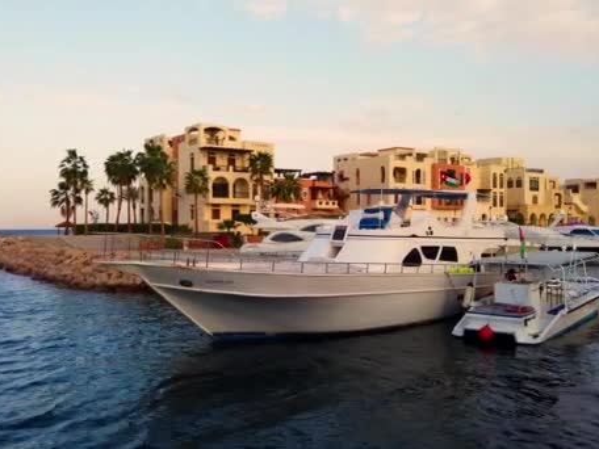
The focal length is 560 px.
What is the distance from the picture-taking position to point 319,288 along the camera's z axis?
52.8 ft

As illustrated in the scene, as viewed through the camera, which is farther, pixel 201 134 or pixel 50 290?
pixel 201 134

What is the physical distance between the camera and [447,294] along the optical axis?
20.0m

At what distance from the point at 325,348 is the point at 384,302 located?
277cm

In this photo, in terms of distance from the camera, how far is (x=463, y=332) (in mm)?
17532

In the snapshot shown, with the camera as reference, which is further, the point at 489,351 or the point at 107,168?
the point at 107,168

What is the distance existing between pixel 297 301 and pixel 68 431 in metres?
7.31

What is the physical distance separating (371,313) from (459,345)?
279 centimetres

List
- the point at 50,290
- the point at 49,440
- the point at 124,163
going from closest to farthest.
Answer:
the point at 49,440 < the point at 50,290 < the point at 124,163

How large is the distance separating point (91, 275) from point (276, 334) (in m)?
19.1

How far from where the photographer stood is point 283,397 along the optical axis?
12143 millimetres

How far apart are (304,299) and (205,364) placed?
331 cm

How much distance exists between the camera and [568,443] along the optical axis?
10053mm

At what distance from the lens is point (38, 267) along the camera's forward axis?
37714mm

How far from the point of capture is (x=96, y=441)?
385 inches

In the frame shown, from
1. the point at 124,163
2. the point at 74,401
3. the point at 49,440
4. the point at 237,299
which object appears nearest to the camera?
the point at 49,440

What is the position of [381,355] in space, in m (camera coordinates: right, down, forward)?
(2.29, 3.64, 15.62)

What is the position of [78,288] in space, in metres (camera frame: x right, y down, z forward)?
(-12.06, 3.47, 30.13)

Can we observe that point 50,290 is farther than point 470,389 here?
Yes

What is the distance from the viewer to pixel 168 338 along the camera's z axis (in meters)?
18.0

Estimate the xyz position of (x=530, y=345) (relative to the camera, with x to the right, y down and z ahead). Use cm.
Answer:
(688, 363, 1684)

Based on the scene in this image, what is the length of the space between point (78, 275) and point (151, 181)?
2051cm

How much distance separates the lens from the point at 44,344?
1705 cm
